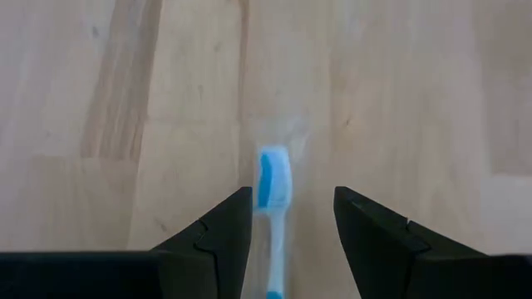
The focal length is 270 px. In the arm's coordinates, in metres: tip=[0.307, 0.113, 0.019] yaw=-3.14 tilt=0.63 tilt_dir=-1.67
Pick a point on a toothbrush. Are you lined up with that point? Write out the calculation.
Toothbrush: at (276, 173)
Spot straight below the gripper: (286, 200)
Gap right in the image ≈ -0.006 m
Gap up in the image ≈ 0.012 m
Image right, in the arm's axes = (cos(yaw), sin(yaw)) = (cos(-3.14), sin(-3.14)) = (-1.000, -0.002)
Image up, in the arm's axes = (-sin(yaw), cos(yaw)) = (0.002, -1.000)
Move = gap right × image right + gap up × image up = -0.006 × (-1.000, -0.002) + 0.012 × (0.002, -1.000) = (0.006, -0.012) m
New position = tip + move = (0.307, 0.113) + (0.006, -0.012) = (0.313, 0.101) m
Distance to move = √(0.006² + (-0.012)²) = 0.013 m
Lined up (within 0.02 m)? 0.013 < 0.02, so yes
